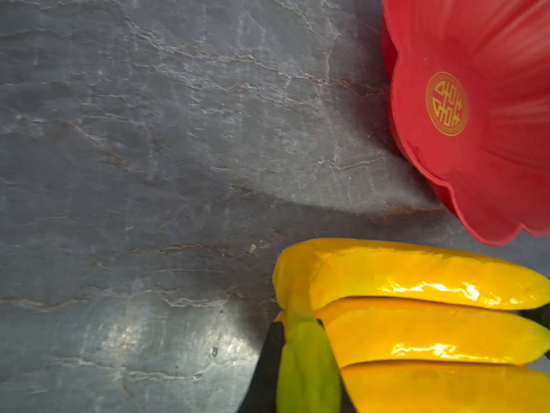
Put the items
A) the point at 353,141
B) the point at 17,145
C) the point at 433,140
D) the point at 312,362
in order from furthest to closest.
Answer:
the point at 433,140 > the point at 353,141 > the point at 17,145 > the point at 312,362

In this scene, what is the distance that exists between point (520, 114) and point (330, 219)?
0.23m

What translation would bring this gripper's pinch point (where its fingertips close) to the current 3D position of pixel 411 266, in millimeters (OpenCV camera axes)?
(71, -18, 31)

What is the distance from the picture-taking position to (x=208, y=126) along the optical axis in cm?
15.4

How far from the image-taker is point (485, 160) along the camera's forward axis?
0.725 ft

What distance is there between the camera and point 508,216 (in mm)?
180

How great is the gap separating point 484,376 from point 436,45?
255mm

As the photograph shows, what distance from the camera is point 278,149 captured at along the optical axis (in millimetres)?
168

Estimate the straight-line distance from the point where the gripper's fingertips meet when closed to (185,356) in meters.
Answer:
0.09

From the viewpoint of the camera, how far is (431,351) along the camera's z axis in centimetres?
12.4

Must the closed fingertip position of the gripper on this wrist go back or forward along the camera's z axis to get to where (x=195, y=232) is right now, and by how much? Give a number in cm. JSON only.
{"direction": "forward", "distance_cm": 5.6}

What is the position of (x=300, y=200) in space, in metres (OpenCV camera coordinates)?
(0.019, -0.005, 0.172)

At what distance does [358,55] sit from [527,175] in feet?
0.63

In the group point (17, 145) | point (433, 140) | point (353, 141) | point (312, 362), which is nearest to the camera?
point (312, 362)

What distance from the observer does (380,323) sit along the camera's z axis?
11.8cm

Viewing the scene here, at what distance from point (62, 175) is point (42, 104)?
36mm

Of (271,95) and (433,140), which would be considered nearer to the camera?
(271,95)

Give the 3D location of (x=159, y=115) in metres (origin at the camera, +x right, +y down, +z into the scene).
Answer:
(-0.070, -0.052, 0.146)

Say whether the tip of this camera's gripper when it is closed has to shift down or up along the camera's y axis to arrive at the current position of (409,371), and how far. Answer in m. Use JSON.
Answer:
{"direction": "down", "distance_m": 0.032}

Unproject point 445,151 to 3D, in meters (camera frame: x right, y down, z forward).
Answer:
(0.166, -0.050, 0.215)

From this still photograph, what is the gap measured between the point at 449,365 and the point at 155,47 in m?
0.24

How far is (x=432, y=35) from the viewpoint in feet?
0.69

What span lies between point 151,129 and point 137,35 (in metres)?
0.05

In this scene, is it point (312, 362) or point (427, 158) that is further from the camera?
point (427, 158)

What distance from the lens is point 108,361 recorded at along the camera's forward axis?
5.34 inches

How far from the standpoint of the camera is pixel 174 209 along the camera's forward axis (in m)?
0.15

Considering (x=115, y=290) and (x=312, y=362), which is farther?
(x=115, y=290)
